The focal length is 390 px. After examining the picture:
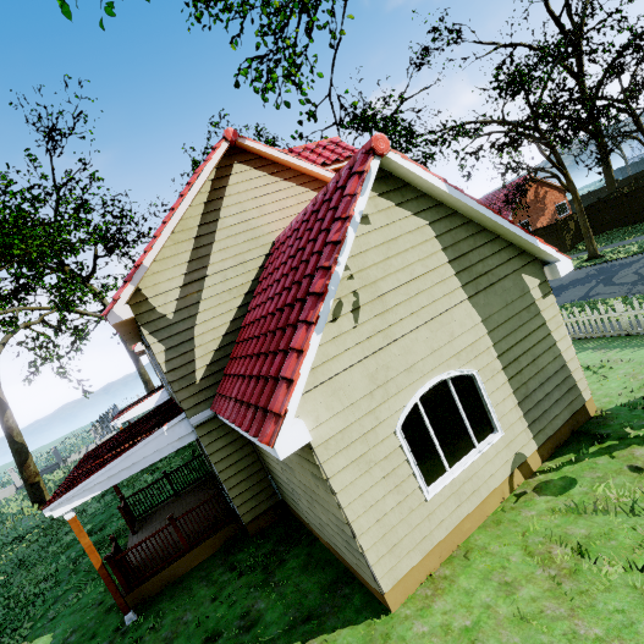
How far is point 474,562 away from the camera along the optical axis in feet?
19.1

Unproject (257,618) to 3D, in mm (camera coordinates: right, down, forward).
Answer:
(-1146, 5342, 6992)

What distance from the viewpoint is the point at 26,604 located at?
1232cm

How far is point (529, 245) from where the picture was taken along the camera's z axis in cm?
744

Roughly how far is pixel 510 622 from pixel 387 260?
17.3 feet

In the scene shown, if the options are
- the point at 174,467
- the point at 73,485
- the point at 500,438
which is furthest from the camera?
the point at 174,467

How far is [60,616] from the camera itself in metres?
10.6

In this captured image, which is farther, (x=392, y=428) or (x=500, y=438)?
(x=500, y=438)

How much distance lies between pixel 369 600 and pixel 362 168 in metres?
6.88

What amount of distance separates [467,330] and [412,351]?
1275 mm

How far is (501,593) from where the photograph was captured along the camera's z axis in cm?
513

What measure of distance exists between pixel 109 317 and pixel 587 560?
9757 millimetres

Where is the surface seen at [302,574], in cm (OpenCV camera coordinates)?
(-36, 494, 754)

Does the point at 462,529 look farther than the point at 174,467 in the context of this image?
No

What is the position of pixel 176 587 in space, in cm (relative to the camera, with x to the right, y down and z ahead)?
(-337, 622, 926)

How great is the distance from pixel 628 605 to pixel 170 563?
30.8ft

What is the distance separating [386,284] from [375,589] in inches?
189

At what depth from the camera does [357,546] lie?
565cm

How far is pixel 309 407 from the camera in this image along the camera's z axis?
556cm

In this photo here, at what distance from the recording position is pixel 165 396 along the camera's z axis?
23.4m

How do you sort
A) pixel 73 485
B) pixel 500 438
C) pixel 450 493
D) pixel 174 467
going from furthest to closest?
pixel 174 467 → pixel 73 485 → pixel 500 438 → pixel 450 493

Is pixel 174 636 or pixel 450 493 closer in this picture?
pixel 450 493

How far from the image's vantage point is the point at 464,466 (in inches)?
255
